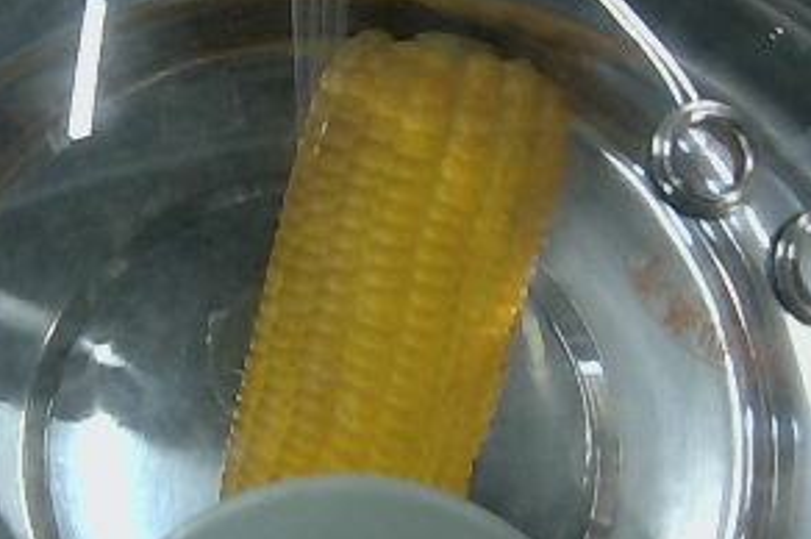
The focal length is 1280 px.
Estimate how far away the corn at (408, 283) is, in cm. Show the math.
Physical size ≈ 4.9 cm
Opposite edges: (274, 247), (523, 314)
Apparent size = √((523 - 274)² + (314 - 247)²) = 258 px
Distance from the camera = focal length × physical size / apparent size = 1280 × 4.9 / 258 = 24.3 cm
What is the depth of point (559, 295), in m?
0.287
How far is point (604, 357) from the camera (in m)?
0.287
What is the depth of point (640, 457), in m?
0.287
